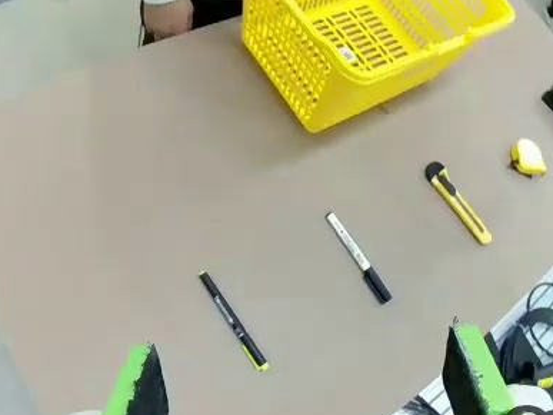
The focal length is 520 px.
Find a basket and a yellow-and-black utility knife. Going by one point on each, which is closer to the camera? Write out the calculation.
Basket: at (367, 0), depth ≈ 85.7 cm
Yellow-and-black utility knife: at (436, 175), depth ≈ 73.8 cm
Depths: 73.8 < 85.7
Answer: yellow-and-black utility knife
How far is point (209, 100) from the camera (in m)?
0.700
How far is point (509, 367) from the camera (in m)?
0.793
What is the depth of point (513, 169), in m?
0.802
